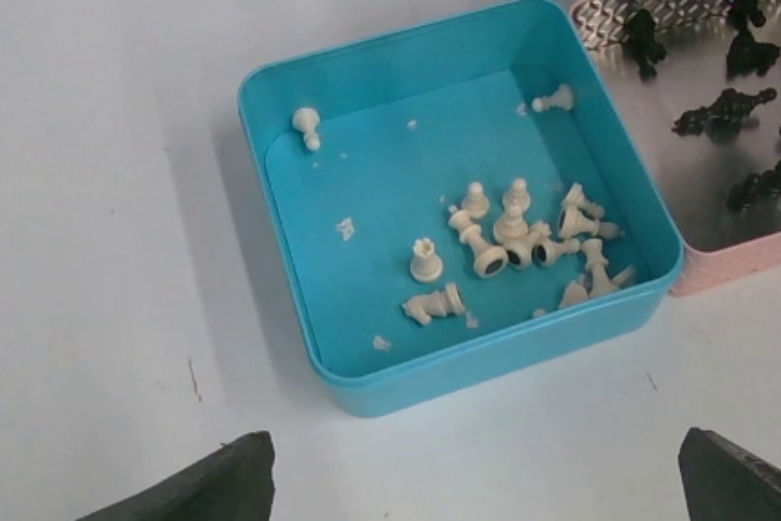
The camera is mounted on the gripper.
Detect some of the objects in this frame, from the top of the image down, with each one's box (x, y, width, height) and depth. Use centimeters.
1. blue plastic bin: [239, 0, 444, 416], 41.4 cm
2. black chess piece: [622, 9, 45, 72], 43.2 cm
3. white chess piece: [532, 83, 43, 31], 41.4 cm
4. white chess piece: [291, 107, 29, 45], 40.6 cm
5. black chess piece: [727, 174, 32, 38], 39.9 cm
6. white chess piece: [461, 183, 29, 38], 39.3 cm
7. white chess piece: [448, 206, 60, 73], 37.4 cm
8. white chess piece: [557, 206, 63, 35], 38.4 cm
9. white chess piece: [503, 223, 47, 47], 38.1 cm
10. white chess piece: [410, 237, 33, 47], 37.5 cm
11. white chess piece: [533, 239, 47, 29], 38.1 cm
12. white chess piece: [559, 280, 30, 29], 37.4 cm
13. white chess piece: [401, 284, 65, 42], 37.4 cm

